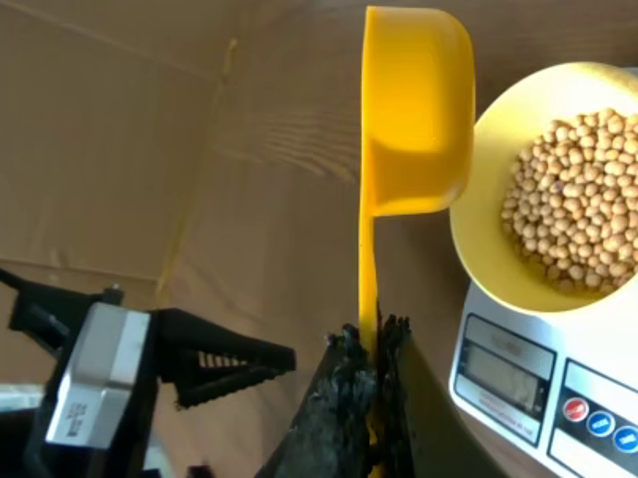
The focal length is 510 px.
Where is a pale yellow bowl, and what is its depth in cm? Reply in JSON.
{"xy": [569, 90], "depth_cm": 25.5}
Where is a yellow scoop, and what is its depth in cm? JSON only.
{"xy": [417, 115], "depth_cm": 11.1}
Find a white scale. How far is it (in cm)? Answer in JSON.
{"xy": [607, 396], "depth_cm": 25.3}
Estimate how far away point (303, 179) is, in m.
0.602
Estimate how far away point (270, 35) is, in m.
0.805
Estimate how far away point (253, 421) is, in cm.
56.1
